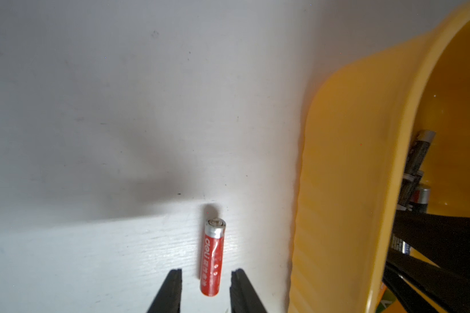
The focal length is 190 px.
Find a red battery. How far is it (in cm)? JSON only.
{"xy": [215, 226], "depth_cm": 11.9}
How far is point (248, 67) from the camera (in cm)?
11.5
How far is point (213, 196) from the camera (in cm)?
12.6
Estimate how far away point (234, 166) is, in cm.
12.6
